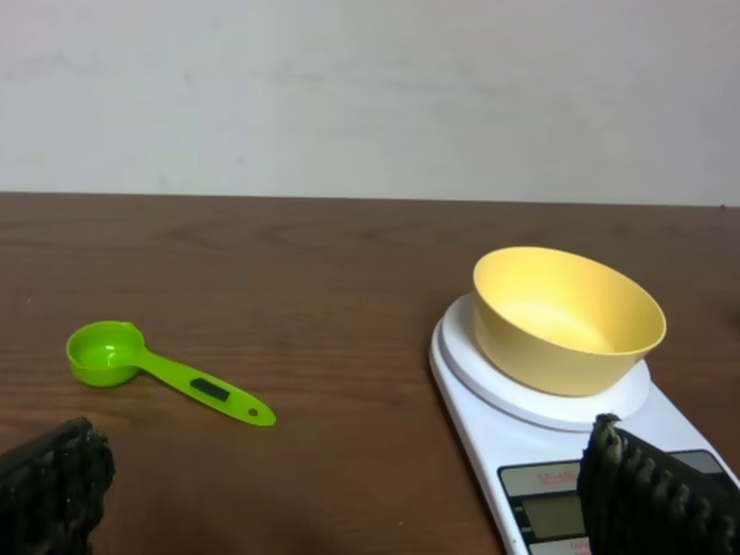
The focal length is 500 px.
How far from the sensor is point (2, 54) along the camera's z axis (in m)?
0.47

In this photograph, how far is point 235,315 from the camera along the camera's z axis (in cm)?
39.7

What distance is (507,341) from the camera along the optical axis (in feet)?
0.98

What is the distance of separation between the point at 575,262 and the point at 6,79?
0.55m

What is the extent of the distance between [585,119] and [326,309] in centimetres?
45.3

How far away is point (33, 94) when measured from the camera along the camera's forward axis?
491 mm

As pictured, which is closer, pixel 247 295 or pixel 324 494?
pixel 324 494

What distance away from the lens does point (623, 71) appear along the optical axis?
0.63 metres

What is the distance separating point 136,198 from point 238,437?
0.37m

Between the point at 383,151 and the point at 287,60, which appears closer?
the point at 287,60

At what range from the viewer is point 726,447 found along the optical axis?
34.1 centimetres

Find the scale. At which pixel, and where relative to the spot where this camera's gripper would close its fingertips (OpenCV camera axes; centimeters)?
[470, 417], offset (6.5, 5.0, 20.6)

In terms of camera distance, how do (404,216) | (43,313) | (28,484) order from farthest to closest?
(404,216), (43,313), (28,484)

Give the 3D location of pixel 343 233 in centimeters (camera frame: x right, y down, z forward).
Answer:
(-3.0, -4.8, 54.4)

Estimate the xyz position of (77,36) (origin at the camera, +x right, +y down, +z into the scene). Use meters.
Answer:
(-0.286, -0.236, 0.475)

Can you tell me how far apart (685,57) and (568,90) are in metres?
0.16

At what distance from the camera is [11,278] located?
39.9 centimetres

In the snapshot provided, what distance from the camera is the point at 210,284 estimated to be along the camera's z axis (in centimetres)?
42.9
